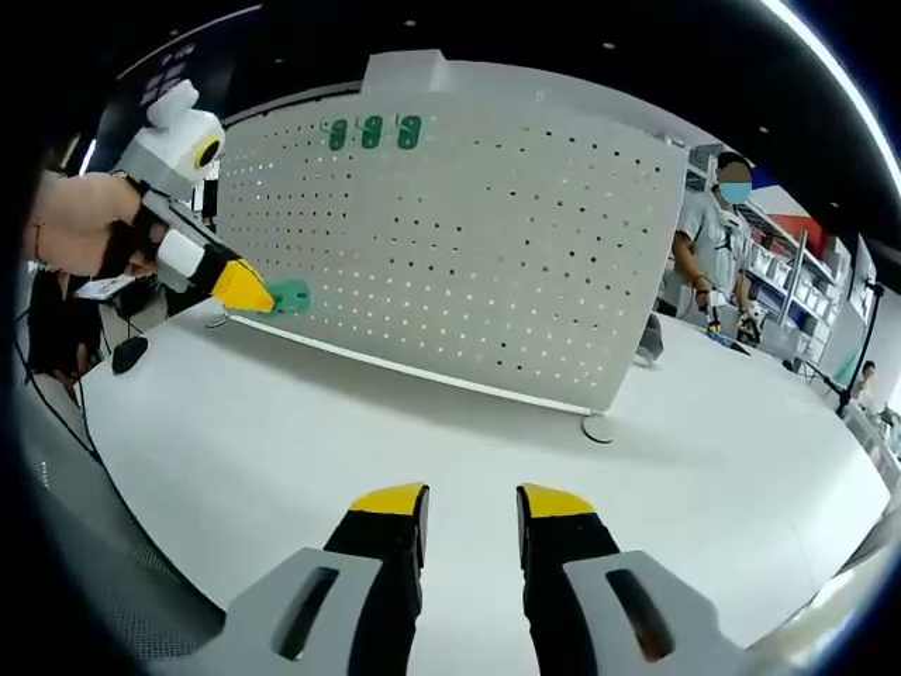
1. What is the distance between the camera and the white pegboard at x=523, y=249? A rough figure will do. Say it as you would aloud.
thirty-one centimetres
